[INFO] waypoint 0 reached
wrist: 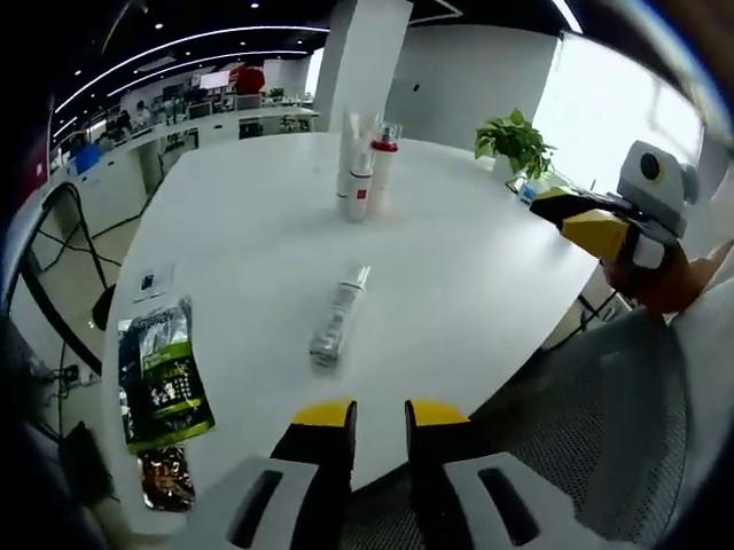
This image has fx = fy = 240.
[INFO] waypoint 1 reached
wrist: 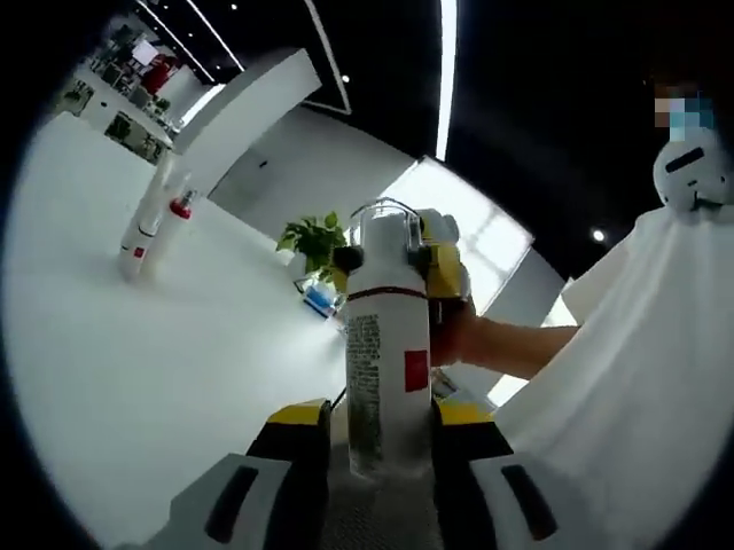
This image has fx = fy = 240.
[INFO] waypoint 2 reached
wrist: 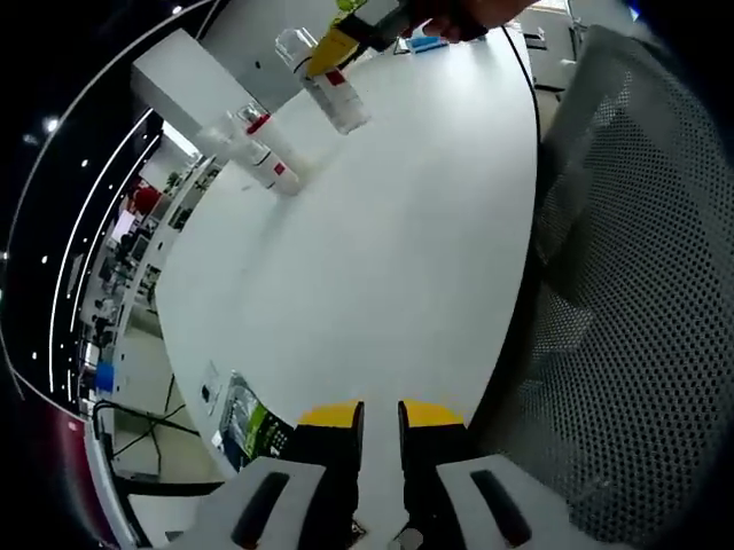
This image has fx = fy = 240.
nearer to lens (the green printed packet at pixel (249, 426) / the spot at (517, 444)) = spot at (517, 444)
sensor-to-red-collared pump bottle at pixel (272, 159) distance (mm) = 290
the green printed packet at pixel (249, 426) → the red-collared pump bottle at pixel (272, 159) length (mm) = 345
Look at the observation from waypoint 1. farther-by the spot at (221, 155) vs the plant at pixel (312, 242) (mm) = 893
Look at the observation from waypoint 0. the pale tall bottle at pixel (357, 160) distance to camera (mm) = 325
